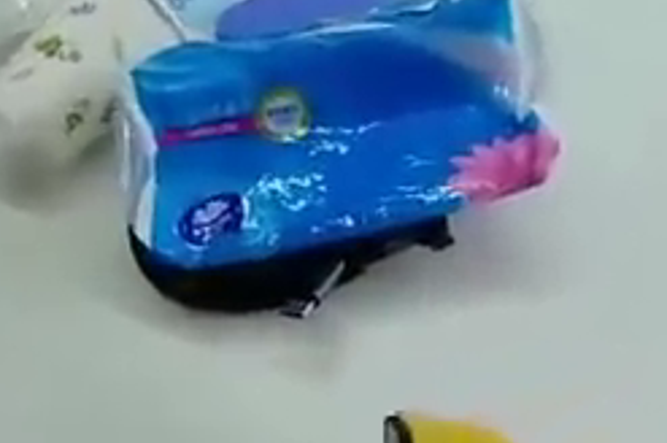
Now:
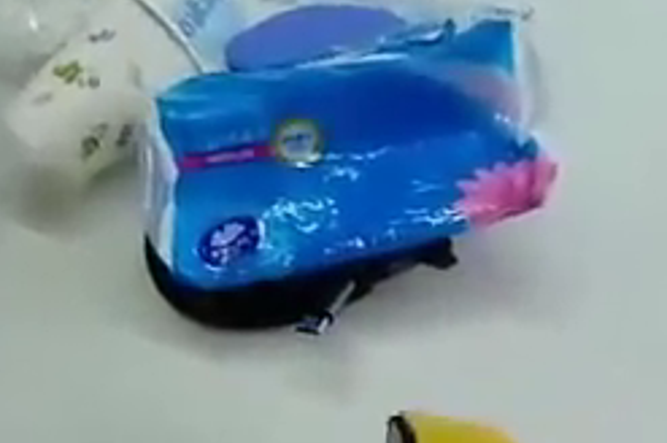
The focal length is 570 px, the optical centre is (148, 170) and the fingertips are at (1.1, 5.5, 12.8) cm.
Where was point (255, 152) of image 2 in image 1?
[238, 126]
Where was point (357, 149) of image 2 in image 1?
[347, 123]
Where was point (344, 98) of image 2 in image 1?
[332, 68]
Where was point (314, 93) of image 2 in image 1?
[301, 63]
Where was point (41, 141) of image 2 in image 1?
[22, 117]
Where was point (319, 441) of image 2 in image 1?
[310, 427]
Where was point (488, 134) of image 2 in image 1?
[487, 107]
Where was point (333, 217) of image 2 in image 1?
[321, 194]
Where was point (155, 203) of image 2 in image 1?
[134, 180]
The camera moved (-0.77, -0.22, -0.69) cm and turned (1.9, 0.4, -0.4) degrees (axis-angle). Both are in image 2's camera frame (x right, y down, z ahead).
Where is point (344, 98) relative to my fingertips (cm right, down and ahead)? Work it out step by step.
Same point in image 1: (332, 68)
Lens distortion: small
Without the rotation = (332, 68) rotated by (-1.9, -0.4, 0.4) degrees = (327, 89)
Parallax in x = 327 - 344 = -17 px
Pixels from centre = 327 - 148 = 179 px
Depth = (focal length · move right - pixels from centre · move ahead) / parallax = (570 · (-0.77) - 179 · (-0.69)) / (-17) = (-438.9 - (-123.51)) / (-17) = -315.39 / (-17) = 18.6 cm
Right of the camera ≈ 6.7 cm
Down from the camera ≈ -2.4 cm
From the fingertips = (right, down, depth) - fingertips = (6.7, -2.4, 18.6) - (1.1, 5.5, 12.8) = (5.6, -7.9, 5.8) cm
Is that point where the fingertips would close? no
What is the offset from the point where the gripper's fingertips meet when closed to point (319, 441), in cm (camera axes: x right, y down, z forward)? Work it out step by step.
Same point in image 1: (310, 427)
Lens distortion: too large to triangulate
Estimated depth ≈ 14.9 cm
Right of the camera ≈ 5.0 cm
Down from the camera ≈ 8.0 cm
From the fingertips = (right, down, depth) - fingertips = (5.0, 8.0, 14.9) - (1.1, 5.5, 12.8) = (3.9, 2.5, 2.1) cm
Is that point where the fingertips would close? no
